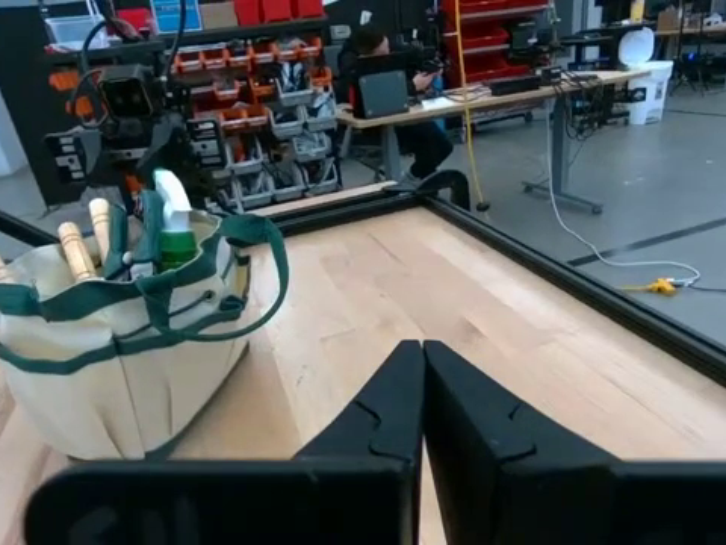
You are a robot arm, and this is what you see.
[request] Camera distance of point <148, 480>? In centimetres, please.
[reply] 3.5cm.
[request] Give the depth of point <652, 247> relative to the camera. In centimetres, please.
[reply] 245.4cm.
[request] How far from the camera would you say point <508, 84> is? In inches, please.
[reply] 102.3in.
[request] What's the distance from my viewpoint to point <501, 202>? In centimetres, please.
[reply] 336.6cm.
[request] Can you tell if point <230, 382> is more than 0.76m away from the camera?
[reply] No.
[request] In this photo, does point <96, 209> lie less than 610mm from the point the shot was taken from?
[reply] Yes.
